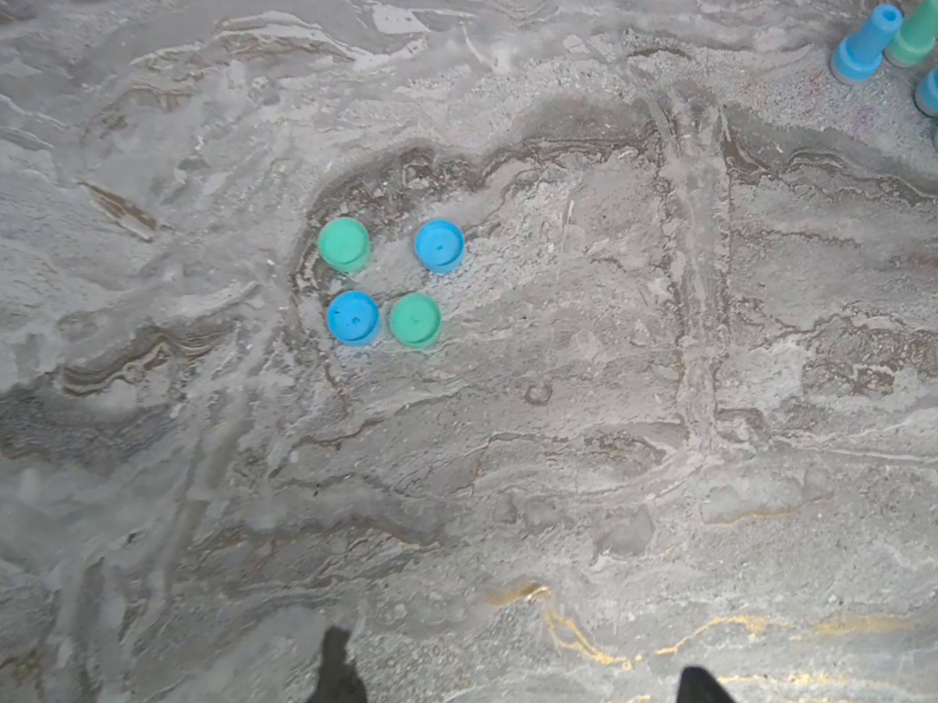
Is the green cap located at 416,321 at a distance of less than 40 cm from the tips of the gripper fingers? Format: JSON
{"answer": true}

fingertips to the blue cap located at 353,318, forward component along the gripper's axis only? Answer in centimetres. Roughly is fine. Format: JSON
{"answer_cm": 19}

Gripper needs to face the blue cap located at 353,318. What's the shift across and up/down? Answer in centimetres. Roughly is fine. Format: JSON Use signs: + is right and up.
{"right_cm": -9, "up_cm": 0}

